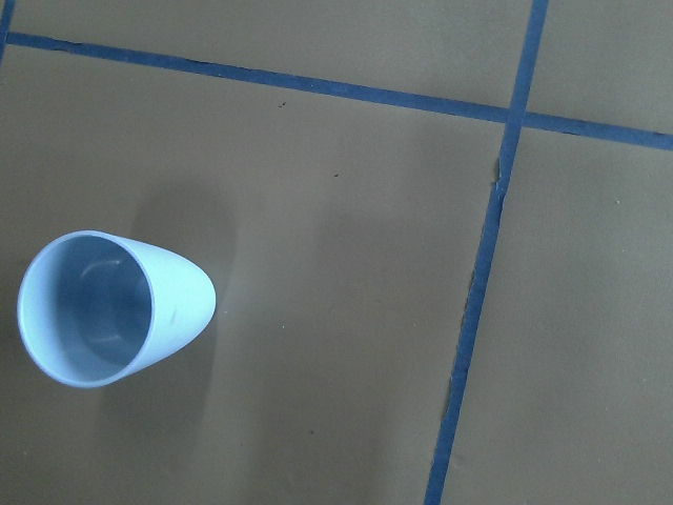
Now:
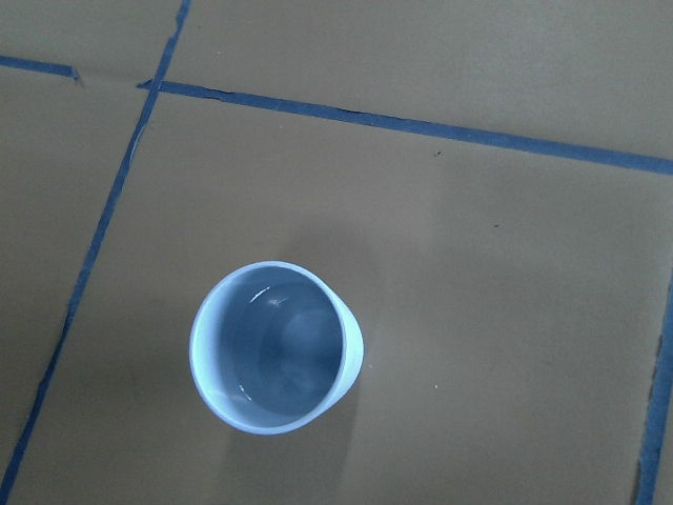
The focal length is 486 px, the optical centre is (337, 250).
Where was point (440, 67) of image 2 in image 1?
[284, 14]
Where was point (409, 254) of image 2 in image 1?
[258, 205]
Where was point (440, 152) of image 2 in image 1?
[284, 103]
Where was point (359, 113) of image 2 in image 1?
[206, 63]
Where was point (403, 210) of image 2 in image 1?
[251, 163]
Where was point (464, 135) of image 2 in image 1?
[307, 85]
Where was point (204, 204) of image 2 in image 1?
[61, 163]
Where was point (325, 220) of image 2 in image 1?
[179, 175]
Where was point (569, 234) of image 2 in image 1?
[400, 181]
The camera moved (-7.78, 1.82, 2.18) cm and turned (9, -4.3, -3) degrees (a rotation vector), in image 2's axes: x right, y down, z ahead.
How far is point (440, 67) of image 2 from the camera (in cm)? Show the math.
In image 1: (284, 14)
Lens distortion: small
With the camera's turn undone = (284, 14) rotated by (-9, 4.3, 3) degrees = (332, 102)
Disparity in x = 332 − 440 = -108 px
Pixels from centre = 332 − 337 = -5 px
Depth = (focal length × move right − pixels from centre × move ahead) / disparity = (486 × (-7.78) − (-5) × 2.18) / (-108) = (-3781.08 − (-10.9)) / (-108) = -3770.18 / (-108) = 34.9 cm
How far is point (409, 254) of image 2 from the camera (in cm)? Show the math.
In image 1: (258, 205)
Lens distortion: small
With the camera's turn undone = (258, 205) rotated by (-9, 4.3, 3) degrees = (296, 278)
Disparity in x = 296 − 409 = -113 px
Pixels from centre = 296 − 337 = -41 px
Depth = (focal length × move right − pixels from centre × move ahead) / disparity = (486 × (-7.78) − (-41) × 2.18) / (-113) = (-3781.08 − (-89.38)) / (-113) = -3691.7 / (-113) = 32.7 cm
